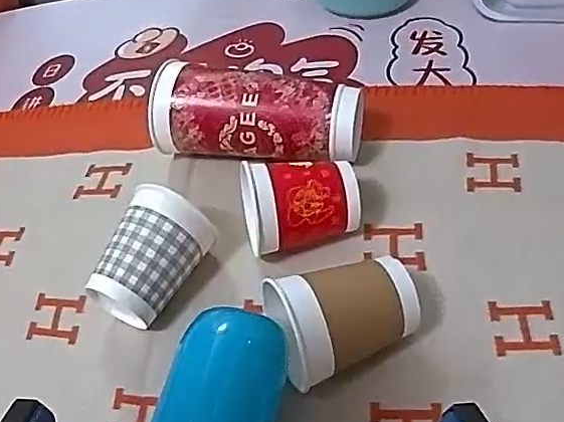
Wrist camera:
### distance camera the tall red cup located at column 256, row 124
About 48.5cm.

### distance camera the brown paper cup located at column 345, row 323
About 35.5cm.

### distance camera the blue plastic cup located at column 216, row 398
About 33.9cm.

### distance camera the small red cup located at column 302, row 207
About 42.5cm.

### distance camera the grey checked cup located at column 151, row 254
About 41.7cm.

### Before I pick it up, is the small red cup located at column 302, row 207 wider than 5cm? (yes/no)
Yes.

